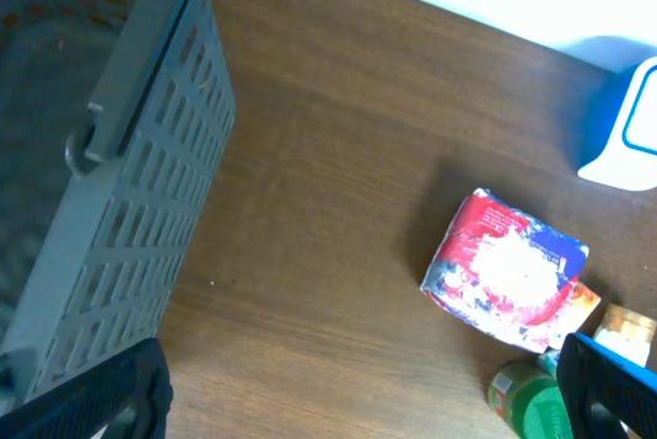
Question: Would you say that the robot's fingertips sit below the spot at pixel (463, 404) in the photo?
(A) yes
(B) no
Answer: (B)

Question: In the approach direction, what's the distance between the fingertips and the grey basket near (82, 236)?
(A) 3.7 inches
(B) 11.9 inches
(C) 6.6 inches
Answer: (A)

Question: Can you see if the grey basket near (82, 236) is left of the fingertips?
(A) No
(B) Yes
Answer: (B)

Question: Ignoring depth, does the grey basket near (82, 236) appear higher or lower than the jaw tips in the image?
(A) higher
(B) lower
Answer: (A)

